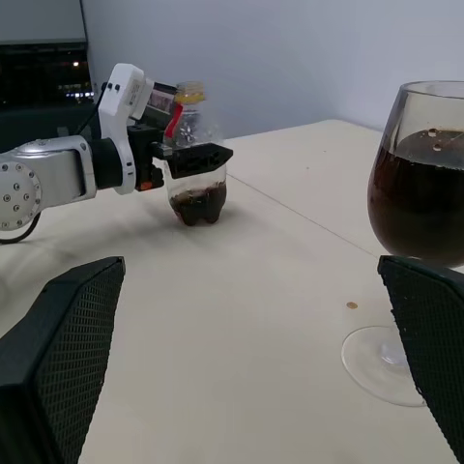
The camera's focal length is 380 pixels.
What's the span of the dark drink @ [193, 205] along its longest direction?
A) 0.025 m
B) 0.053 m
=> B
